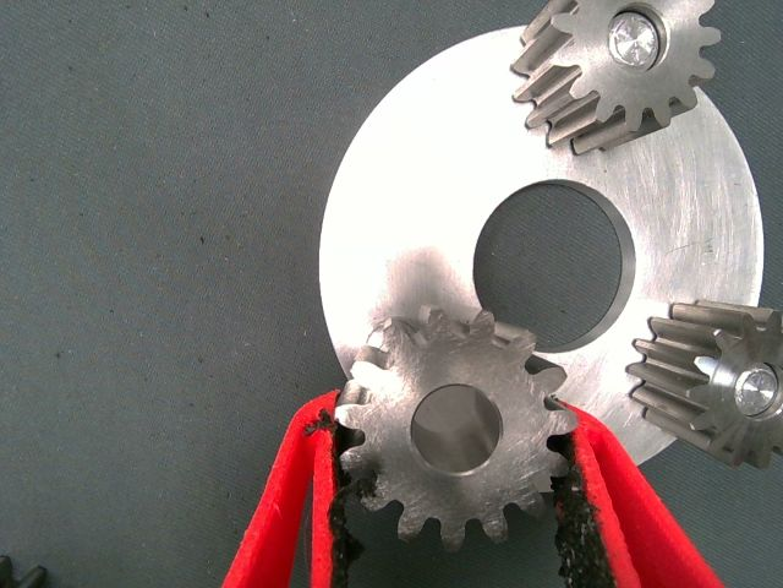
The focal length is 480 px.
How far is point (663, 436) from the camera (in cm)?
15.2
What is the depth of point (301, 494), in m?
0.079
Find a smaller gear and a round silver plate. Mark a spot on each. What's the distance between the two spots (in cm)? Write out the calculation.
Smaller gear: at (455, 429), depth ≈ 8.4 cm
Round silver plate: at (405, 210), depth ≈ 13.7 cm
Difference across the image ≈ 4.9 cm
Depth difference = 13.7 - 8.4 = 5.3 cm
Distance = sqrt(difference across the image^2 + depth difference^2) = sqrt(4.9^2 + 5.3^2) = 7.2 cm
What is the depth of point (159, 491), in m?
0.141
